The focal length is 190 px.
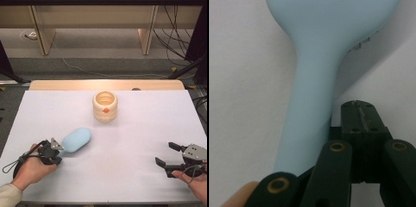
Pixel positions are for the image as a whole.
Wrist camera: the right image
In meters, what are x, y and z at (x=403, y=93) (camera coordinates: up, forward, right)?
(0.006, 0.112, 0.058)

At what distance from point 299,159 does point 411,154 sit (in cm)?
4.5

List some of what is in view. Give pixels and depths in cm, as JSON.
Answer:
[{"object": "brush handle", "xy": [311, 112], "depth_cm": 9.6}]

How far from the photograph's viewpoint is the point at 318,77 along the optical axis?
96mm

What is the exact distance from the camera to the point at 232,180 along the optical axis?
130mm

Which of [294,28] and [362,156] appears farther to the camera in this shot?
[294,28]

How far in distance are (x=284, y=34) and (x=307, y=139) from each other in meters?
0.09

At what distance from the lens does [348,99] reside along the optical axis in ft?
0.39

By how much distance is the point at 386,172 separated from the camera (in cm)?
6.7

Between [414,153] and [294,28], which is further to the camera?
[294,28]

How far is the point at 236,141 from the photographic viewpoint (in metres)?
0.13

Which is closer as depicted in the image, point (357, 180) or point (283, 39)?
point (357, 180)

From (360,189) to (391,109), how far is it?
5.1cm

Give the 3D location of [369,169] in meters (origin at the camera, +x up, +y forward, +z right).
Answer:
(-0.027, 0.074, 0.023)

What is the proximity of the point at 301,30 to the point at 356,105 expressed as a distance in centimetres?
4.8

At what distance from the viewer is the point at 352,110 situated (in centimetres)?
9.1

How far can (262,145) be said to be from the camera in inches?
5.08

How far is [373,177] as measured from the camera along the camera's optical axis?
74 millimetres
